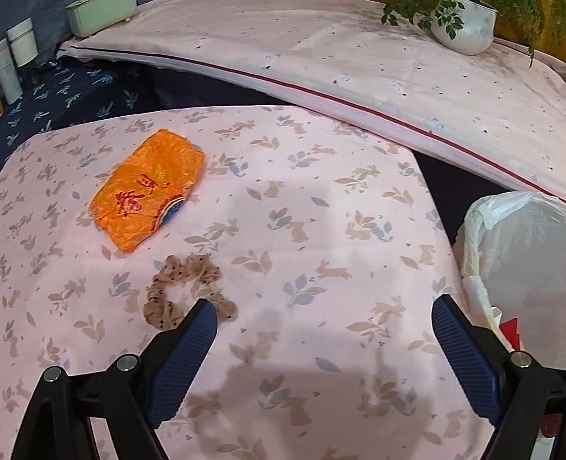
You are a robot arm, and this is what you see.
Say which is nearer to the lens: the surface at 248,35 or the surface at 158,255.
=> The surface at 158,255.
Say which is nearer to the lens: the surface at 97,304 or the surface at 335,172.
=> The surface at 97,304.
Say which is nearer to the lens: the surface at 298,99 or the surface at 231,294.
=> The surface at 231,294.
